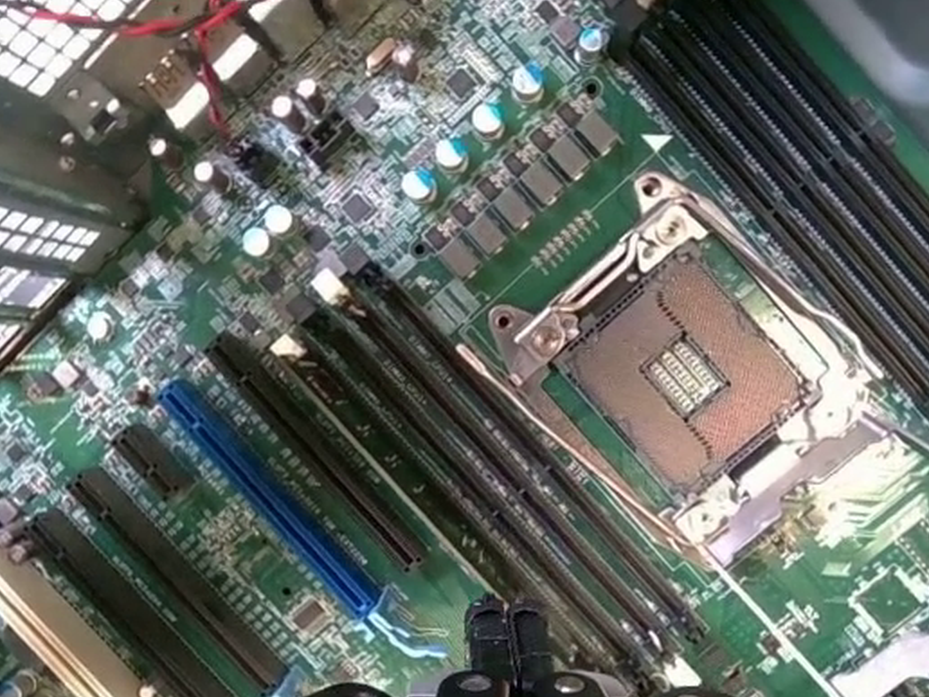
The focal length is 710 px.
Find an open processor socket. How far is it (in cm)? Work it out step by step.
Pixel: (688, 368)
Endpoints: (591, 266), (790, 491)
Span in the image = sqrt((790 - 591)^2 + (491 - 266)^2) = 300 px
Physical span ≈ 8.5 cm
Depth = focal length * physical span / span in the image = 710 * 8.5 / 300 = 20.1 cm
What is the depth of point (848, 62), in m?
0.19
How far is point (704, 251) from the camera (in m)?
0.20
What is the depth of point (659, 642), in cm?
20.7
